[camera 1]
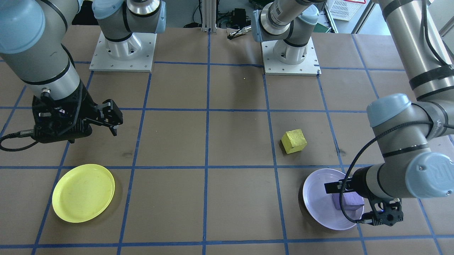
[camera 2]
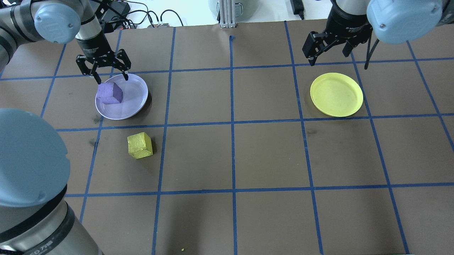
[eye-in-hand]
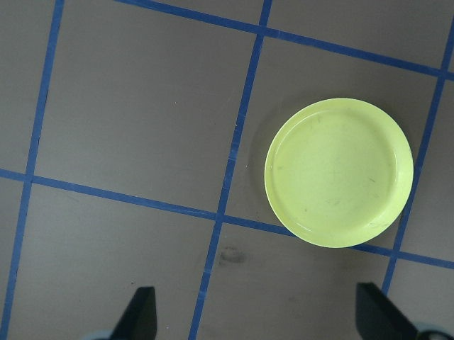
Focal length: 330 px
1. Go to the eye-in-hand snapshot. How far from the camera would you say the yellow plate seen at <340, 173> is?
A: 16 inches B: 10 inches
A
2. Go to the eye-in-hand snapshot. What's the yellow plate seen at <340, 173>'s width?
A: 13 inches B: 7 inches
B
